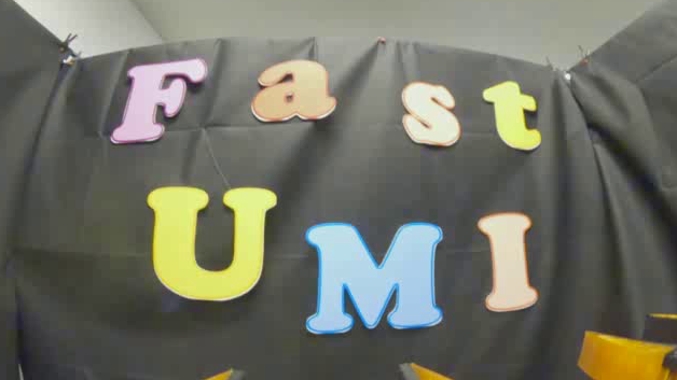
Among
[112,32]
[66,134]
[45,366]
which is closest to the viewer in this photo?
[45,366]

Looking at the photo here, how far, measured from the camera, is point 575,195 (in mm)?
718

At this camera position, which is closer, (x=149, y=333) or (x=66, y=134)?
(x=149, y=333)

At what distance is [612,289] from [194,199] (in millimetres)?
1132

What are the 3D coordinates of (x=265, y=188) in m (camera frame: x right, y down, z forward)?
(-0.196, -0.005, 0.912)

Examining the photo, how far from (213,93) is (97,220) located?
56.6cm

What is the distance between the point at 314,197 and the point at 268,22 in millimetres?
2209

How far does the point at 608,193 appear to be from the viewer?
2.200 ft

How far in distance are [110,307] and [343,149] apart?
83.5 centimetres

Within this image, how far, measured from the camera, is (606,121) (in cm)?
70.2

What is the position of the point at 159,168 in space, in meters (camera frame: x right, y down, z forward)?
(-0.520, -0.082, 0.907)

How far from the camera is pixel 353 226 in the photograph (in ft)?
2.943

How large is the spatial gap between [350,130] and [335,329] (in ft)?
2.027

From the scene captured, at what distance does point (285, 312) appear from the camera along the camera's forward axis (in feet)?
2.679

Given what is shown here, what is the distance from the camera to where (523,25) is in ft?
6.860

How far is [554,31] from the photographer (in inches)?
80.75

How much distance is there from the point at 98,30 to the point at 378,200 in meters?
2.262

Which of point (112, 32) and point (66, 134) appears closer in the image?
point (66, 134)

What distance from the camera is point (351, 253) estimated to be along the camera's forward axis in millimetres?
864

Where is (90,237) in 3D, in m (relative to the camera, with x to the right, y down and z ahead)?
(-0.723, 0.138, 0.804)

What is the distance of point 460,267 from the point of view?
0.865 m

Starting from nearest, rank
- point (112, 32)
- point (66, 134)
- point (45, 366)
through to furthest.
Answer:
point (45, 366), point (66, 134), point (112, 32)

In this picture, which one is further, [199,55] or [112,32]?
[112,32]
